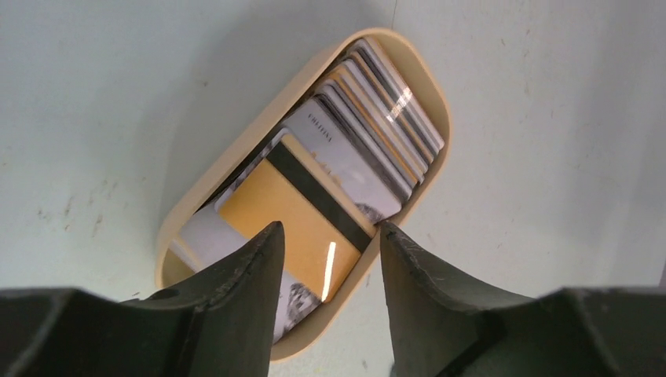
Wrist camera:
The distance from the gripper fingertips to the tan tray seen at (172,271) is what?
Distance is 7.9 centimetres.
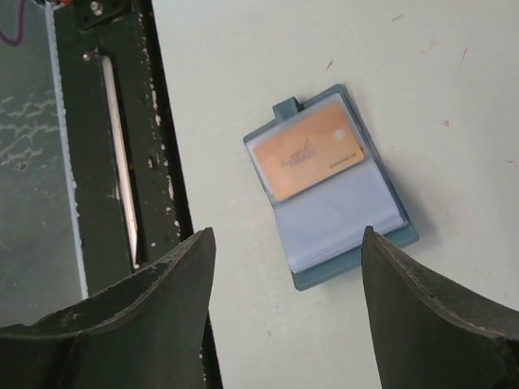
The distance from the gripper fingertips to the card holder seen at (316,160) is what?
Distance is 21.1 centimetres.
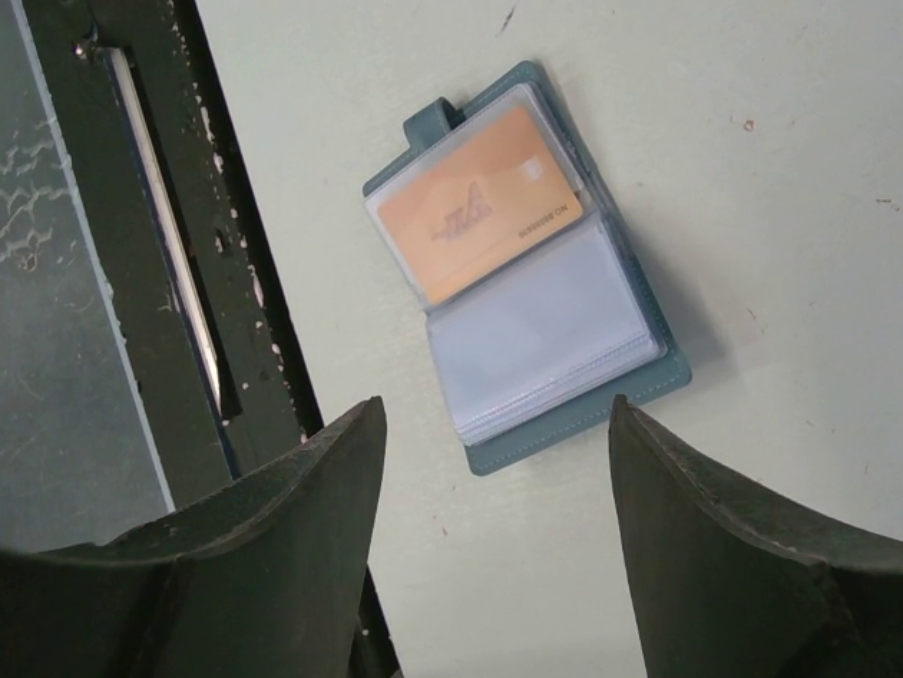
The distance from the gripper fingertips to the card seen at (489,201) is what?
Distance is 14.8 centimetres.
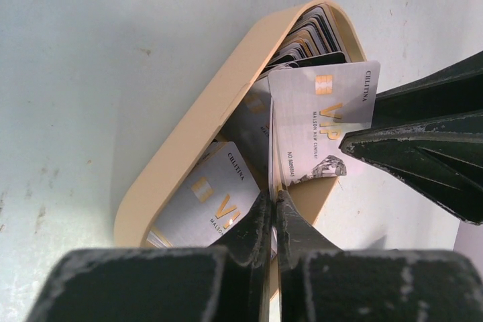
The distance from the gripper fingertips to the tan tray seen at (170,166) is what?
Distance is 5.3 centimetres.
